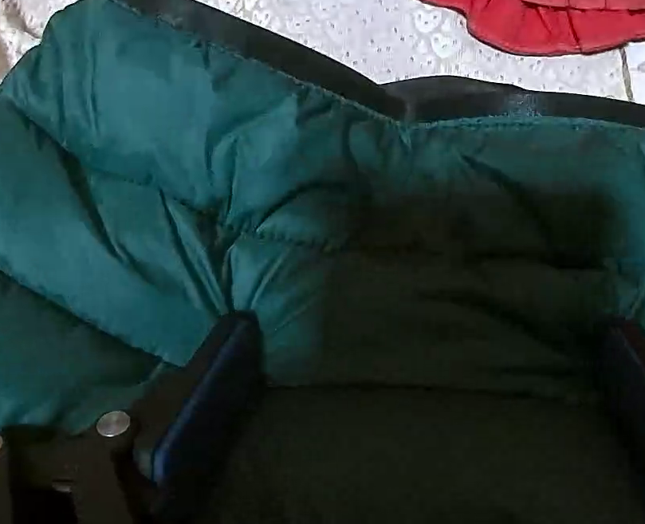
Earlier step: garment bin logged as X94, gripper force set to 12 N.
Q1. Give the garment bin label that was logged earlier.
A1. X94

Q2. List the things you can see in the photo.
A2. green quilted item, red fabric, white patterned surface, gripper jaws

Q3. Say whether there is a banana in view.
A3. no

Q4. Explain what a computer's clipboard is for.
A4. It temporarily holds copied or cut data so it can be pasted elsewhere.

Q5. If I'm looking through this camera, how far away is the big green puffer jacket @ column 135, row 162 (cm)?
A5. 12.1 cm

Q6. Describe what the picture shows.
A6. A gripper's dark jaws reach over a puffy teal-green quilted item with black trim, lying on a white patterned surface with a piece of red fabric at the top right.

